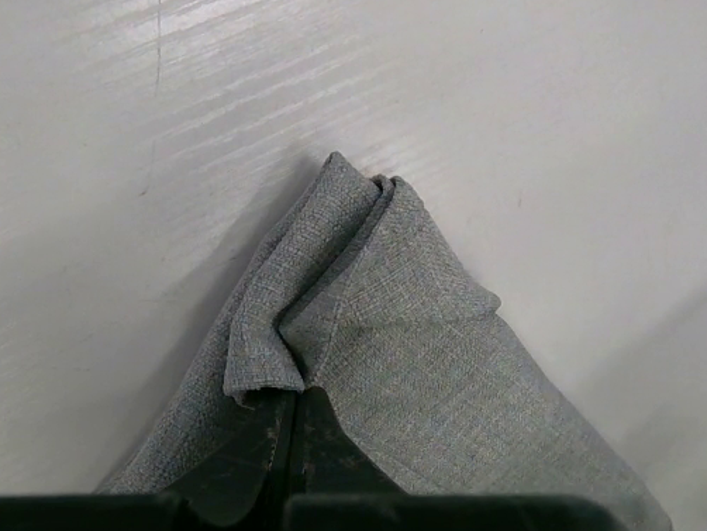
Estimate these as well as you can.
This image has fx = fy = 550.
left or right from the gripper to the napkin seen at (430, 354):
right
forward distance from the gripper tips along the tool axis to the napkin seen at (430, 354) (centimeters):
2.5
